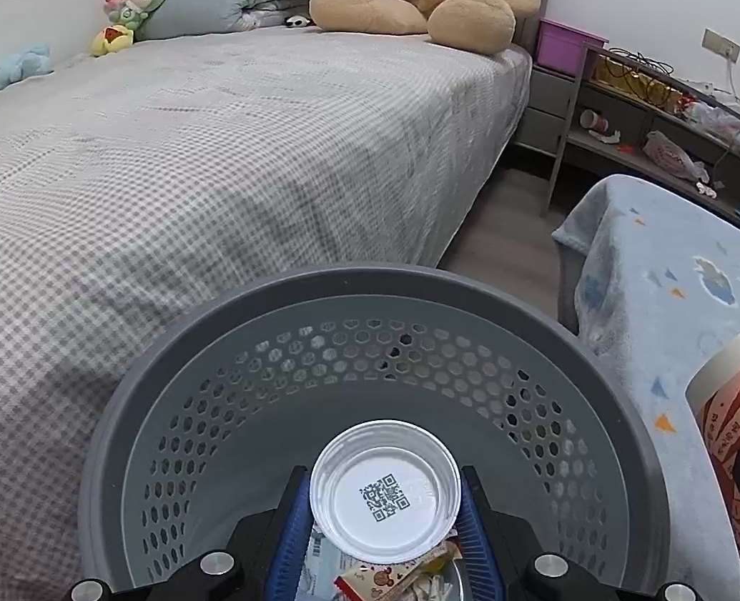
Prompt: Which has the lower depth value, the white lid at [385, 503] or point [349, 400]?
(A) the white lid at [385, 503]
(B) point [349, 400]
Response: A

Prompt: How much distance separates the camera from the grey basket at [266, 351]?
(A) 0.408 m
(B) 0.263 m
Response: B

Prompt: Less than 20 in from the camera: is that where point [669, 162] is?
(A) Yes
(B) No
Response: B

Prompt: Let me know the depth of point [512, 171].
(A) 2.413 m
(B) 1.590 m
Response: B

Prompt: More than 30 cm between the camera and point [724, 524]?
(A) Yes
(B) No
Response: B

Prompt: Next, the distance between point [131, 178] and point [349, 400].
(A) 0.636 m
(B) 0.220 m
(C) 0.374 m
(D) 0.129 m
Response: B

